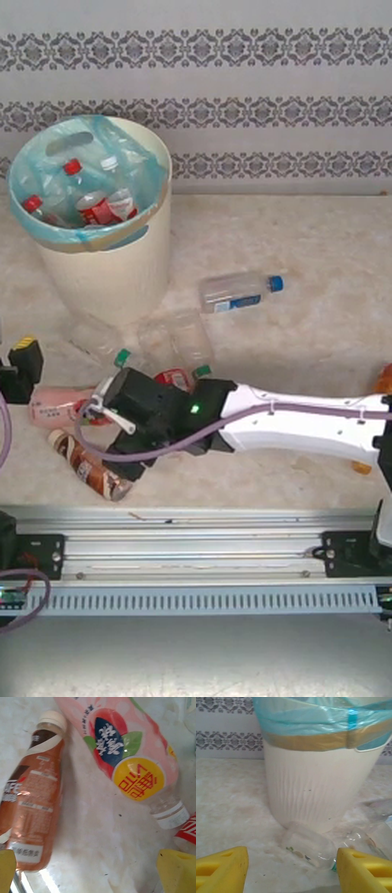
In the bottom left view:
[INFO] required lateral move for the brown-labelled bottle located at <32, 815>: left
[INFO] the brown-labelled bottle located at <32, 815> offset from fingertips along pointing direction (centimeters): 4.7
